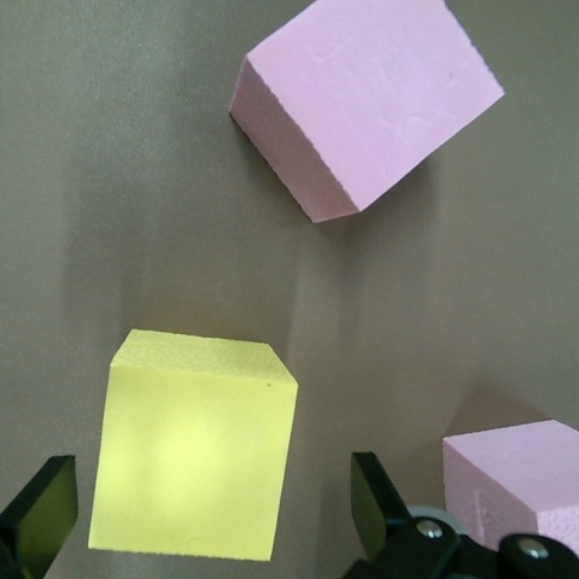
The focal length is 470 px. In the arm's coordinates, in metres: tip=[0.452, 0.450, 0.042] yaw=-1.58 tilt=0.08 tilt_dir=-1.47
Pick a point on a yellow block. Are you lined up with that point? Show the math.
Yellow block: pixel (193, 472)
Spot straight below the gripper: (213, 461)
Offset right in the picture: about -0.006 m
Offset up in the picture: about 0.007 m (as if seen from straight overhead; perspective puts the point's pixel below the landing spot)
Picture right, in the arm's axes = (cos(yaw), sin(yaw)) = (cos(-1.58), sin(-1.58)) = (-0.009, -1.000)
Picture up, in the arm's axes = (-sin(yaw), cos(yaw)) = (1.000, -0.009)
Move = offset right * picture right + offset up * picture up = -0.006 * (-0.009, -1.000) + 0.007 * (1.000, -0.009) = (0.007, 0.006) m
Target = tip + move = (0.452, 0.450) + (0.007, 0.006) = (0.459, 0.456) m
Distance to move = sqrt(0.007^2 + 0.006^2) = 0.009 m
Lined up (within 0.02 m)? 0.009 < 0.02, so yes
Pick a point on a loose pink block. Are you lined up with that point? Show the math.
Loose pink block: pixel (362, 109)
Spot straight below the gripper: (213, 461)
Offset right in the picture: about 0.049 m
Offset up in the picture: about 0.117 m
Picture right, in the arm's axes = (cos(yaw), sin(yaw)) = (cos(-1.58), sin(-1.58)) = (-0.009, -1.000)
Picture up, in the arm's axes = (-sin(yaw), cos(yaw)) = (1.000, -0.009)
Move = offset right * picture right + offset up * picture up = 0.049 * (-0.009, -1.000) + 0.117 * (1.000, -0.009) = (0.117, -0.050) m
Target = tip + move = (0.452, 0.450) + (0.117, -0.050) = (0.569, 0.400) m
Distance to move = sqrt(0.117^2 + (-0.050)^2) = 0.127 m
Lined up (within 0.02 m)? 0.127 >= 0.02, so no
